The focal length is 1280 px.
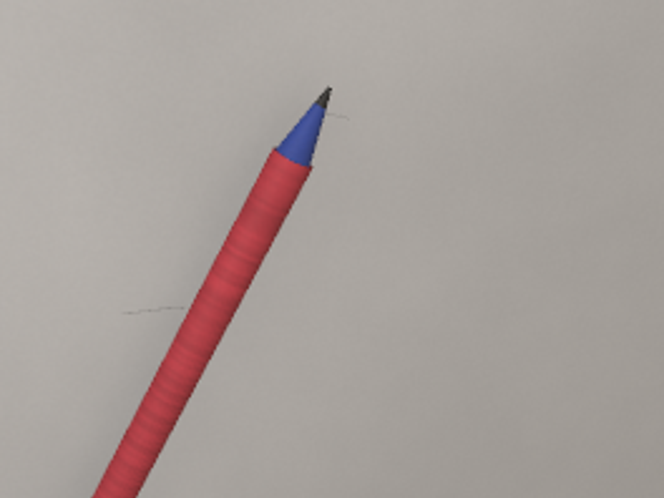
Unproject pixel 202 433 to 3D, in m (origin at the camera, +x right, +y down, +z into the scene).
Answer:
(-0.023, 0.033, 0.228)

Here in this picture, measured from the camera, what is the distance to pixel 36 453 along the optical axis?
0.709 feet

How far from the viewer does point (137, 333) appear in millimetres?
214

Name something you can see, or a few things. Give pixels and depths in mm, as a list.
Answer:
- pen (194, 343): 211 mm

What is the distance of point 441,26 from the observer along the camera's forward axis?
211 millimetres

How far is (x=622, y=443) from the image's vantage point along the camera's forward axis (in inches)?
10.55

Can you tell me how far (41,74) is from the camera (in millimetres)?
189

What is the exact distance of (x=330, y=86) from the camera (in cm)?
20.8

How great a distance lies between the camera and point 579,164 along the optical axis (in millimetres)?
234

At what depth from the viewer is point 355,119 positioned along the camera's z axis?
21.3 cm
